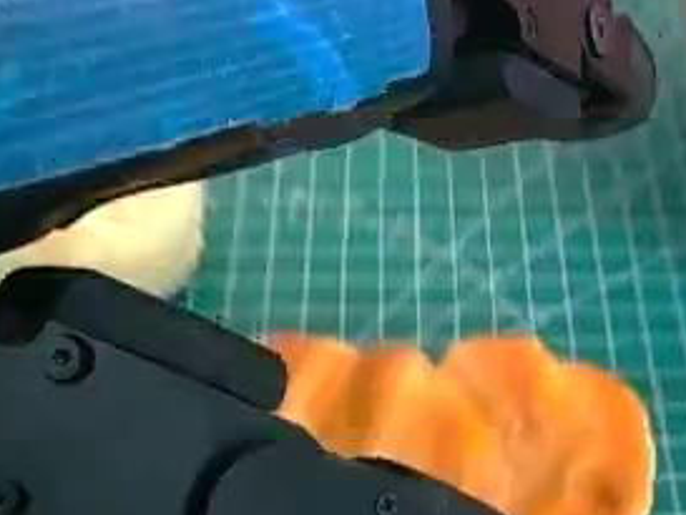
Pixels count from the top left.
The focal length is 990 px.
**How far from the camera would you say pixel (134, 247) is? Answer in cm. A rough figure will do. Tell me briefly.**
23 centimetres from the camera.

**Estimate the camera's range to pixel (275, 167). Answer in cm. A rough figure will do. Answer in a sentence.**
The camera is 29 centimetres from pixel (275, 167).

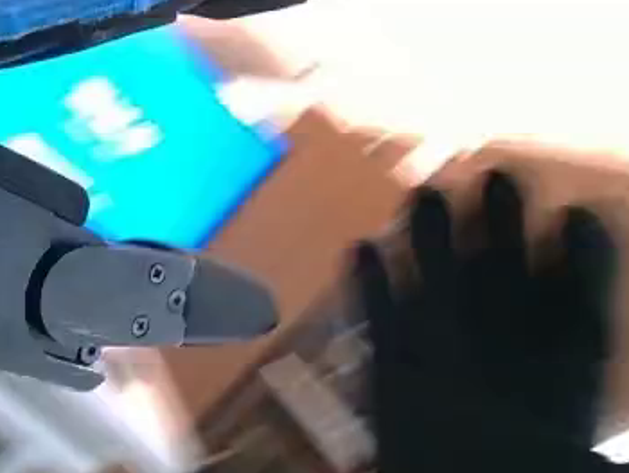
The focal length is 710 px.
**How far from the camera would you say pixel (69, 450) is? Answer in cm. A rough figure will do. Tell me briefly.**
103 centimetres from the camera.

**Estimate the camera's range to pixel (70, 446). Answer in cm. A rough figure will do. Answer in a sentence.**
The camera is 103 centimetres from pixel (70, 446).

